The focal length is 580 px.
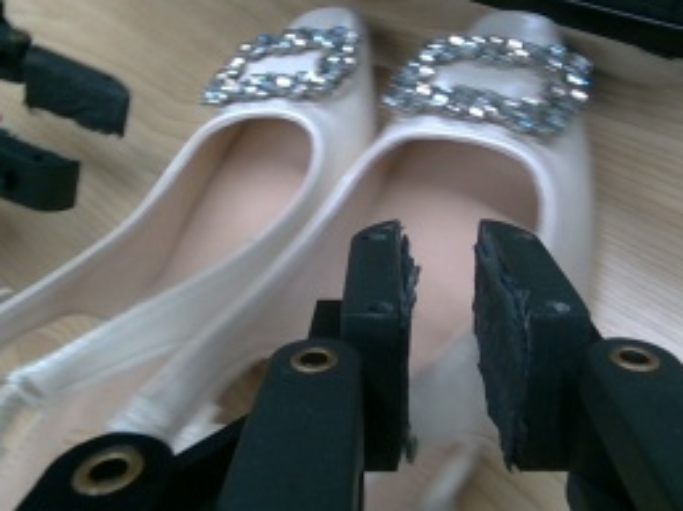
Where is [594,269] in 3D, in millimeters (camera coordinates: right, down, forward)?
(78, 4, 170)

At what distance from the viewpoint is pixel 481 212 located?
193 millimetres

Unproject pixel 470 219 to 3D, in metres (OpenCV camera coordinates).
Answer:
(0.045, -0.012, 0.194)

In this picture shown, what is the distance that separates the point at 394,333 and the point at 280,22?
242mm

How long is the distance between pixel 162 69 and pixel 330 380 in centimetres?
27.6

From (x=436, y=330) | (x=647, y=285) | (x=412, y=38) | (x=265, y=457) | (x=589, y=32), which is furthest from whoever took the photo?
(x=412, y=38)

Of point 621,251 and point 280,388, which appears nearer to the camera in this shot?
point 280,388

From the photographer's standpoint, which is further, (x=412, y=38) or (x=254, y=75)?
(x=412, y=38)

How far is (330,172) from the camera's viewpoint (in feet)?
0.59

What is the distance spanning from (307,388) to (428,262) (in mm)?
132

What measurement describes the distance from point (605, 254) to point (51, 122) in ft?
0.97

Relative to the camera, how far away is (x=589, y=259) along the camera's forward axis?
0.17 metres

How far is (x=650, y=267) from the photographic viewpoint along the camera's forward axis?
0.16m

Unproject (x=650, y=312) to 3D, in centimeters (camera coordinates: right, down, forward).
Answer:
(8.9, 1.7, 15.9)

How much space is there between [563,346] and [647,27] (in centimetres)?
16.3

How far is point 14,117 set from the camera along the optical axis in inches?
13.53

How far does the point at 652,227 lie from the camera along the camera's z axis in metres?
0.17

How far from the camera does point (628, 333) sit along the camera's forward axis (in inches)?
6.24

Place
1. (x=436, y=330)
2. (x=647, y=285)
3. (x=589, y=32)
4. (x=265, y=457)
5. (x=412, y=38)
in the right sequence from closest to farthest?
(x=265, y=457) < (x=647, y=285) < (x=436, y=330) < (x=589, y=32) < (x=412, y=38)

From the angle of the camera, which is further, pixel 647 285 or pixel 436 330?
pixel 436 330

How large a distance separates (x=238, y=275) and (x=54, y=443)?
0.12 metres

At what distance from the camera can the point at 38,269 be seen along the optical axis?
27.9cm

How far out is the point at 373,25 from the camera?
9.99 inches
